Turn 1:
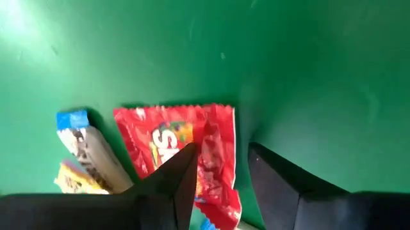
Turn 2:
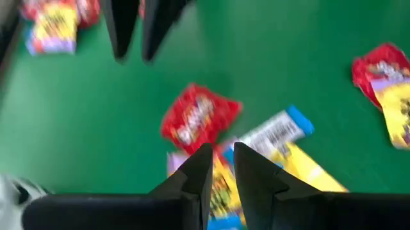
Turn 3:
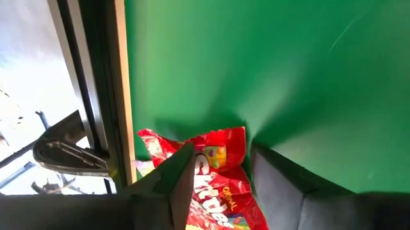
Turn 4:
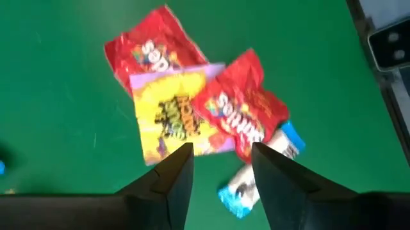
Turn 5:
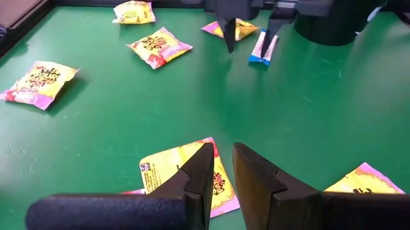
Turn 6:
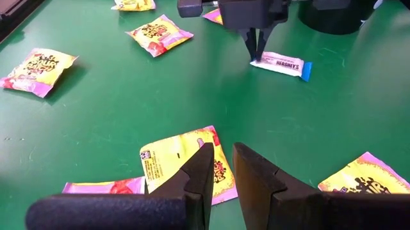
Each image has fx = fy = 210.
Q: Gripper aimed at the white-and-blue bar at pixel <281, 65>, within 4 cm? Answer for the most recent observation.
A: No.
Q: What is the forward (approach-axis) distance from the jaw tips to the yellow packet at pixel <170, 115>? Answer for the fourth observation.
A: The approach-axis offset between the TCP and the yellow packet at pixel <170, 115> is 6.2 cm.
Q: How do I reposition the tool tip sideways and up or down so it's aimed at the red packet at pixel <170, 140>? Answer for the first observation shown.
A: For the TCP to aim directly at the red packet at pixel <170, 140>, the required in-plane correction is 2.9 cm left and 0.6 cm up.
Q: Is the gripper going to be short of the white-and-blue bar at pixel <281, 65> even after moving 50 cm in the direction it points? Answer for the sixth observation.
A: No.
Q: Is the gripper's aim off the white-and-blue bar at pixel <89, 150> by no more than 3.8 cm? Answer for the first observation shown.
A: No.
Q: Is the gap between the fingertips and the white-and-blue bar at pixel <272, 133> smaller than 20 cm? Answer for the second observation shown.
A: Yes.
